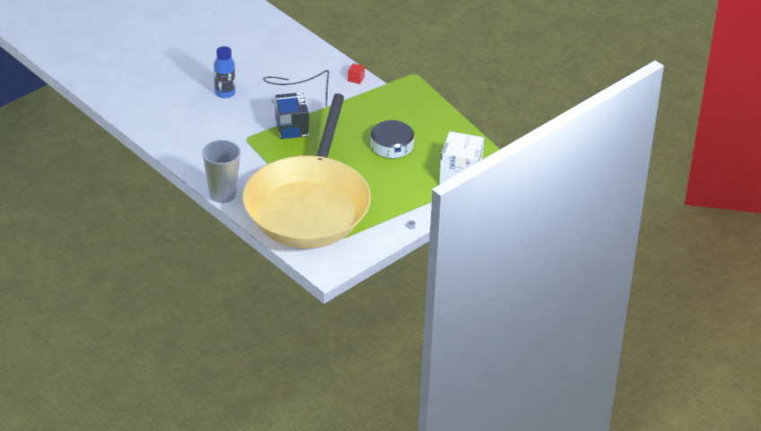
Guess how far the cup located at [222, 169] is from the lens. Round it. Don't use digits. Three hundred sixty-nine centimetres
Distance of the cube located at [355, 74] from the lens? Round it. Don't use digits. Four hundred three centimetres
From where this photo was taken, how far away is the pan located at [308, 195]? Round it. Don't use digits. Three hundred seventy-seven centimetres
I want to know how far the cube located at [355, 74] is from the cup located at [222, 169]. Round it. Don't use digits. Forty-seven centimetres
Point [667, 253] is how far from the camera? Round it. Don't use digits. Four hundred eighty-five centimetres
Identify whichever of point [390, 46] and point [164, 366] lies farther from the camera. Point [390, 46]
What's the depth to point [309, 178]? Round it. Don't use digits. Three hundred eighty centimetres
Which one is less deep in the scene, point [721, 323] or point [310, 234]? Point [310, 234]
